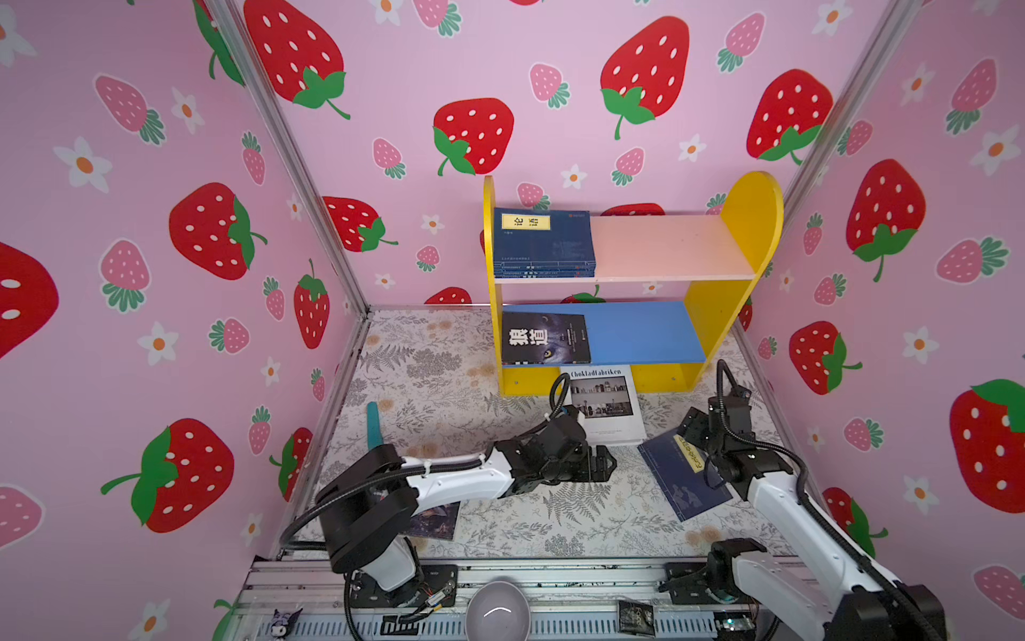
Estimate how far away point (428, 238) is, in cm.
107.4
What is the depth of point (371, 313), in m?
1.260
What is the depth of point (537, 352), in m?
0.934
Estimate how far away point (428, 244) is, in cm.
110.9
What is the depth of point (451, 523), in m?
0.817
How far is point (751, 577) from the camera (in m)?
0.604
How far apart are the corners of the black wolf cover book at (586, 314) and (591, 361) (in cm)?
13.8
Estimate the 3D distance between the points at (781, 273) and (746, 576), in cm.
78.4
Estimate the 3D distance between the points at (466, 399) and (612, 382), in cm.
38.4
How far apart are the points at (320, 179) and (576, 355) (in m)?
0.758
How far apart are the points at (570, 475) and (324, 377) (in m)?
0.731
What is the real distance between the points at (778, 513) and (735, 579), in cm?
18.8
